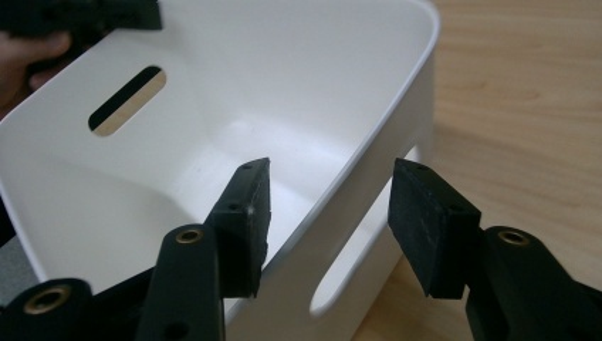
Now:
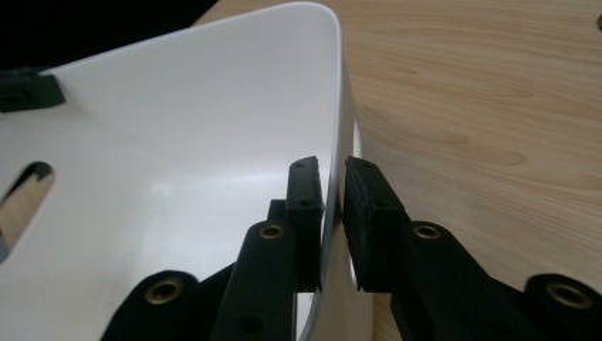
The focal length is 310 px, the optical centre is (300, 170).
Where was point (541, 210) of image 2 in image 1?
[555, 132]
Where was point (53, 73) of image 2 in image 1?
moved
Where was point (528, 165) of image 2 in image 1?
[541, 100]
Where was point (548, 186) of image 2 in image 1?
[560, 114]
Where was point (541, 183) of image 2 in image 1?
[554, 112]
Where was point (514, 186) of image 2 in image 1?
[530, 117]
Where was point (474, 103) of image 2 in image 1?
[489, 57]
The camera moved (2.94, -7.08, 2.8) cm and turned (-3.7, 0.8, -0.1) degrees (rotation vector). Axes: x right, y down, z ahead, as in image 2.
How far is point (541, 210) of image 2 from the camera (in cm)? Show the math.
In image 1: (555, 132)
Lens distortion: small
Without the rotation = (555, 132) rotated by (3.7, -0.8, 0.1) degrees = (550, 112)
Disparity in y = 112 - 210 = -98 px
Pixels from centre = 112 - 170 = -58 px
Depth = (focal length * move down - pixels from centre * move ahead) / disparity = (310 * (-7.08) - (-58) * 2.8) / (-98) = (-2194.8 - (-162.4)) / (-98) = -2032.4 / (-98) = 20.7 cm
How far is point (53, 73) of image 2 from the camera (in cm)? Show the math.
In image 1: it moved, so can't triangulate
Depth ~ 23.6 cm
